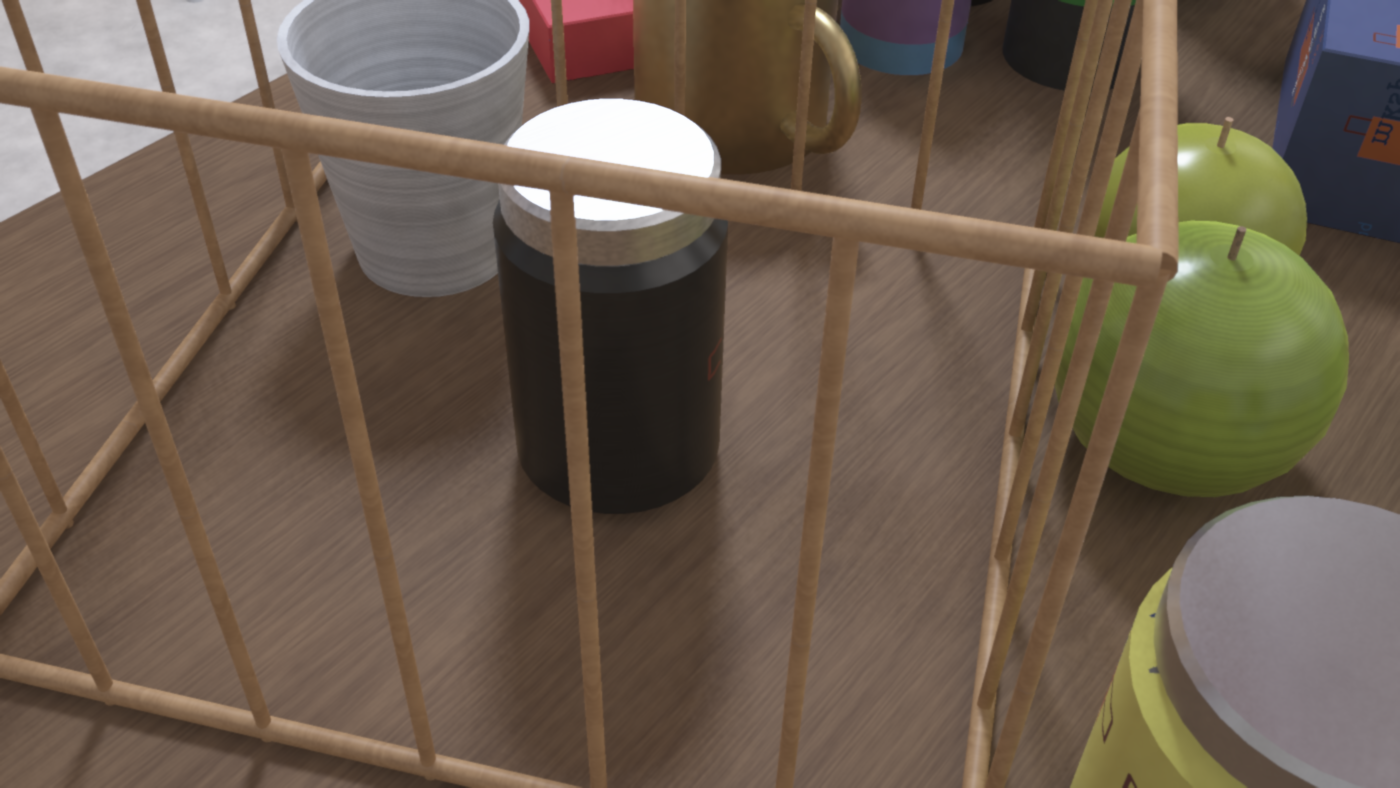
Q1. For this image, determine the depth of the jar @ <625, 313>. Measure in cm. Round it. Digits only.
A1. 36

Q2. Farther one, the cup @ <408, 52> or point <1246, 126>?
A2. point <1246, 126>

Q3. What depth does the camera see point <1386, 527> at (cm)? Round it. Digits only.
A3. 29

Q4. What's the z-distance of the mug @ <749, 76> from the camera (cm)? Round it. Digits only.
A4. 52

Q5. Pick the farther one: point <1350, 214> or point <1336, 785>.
A5. point <1350, 214>

Q6. Need depth of point <562, 115> from the camera. Measure in cm. Round it. Digits only.
A6. 38

Q7. Can you estimate how far the mug @ <749, 76> is from the jar @ <625, 313> (cm)? Round it. Digits only.
A7. 19

Q8. depth from camera for point <730, 318>
Measure in cm. Round it. Digits only.
A8. 49

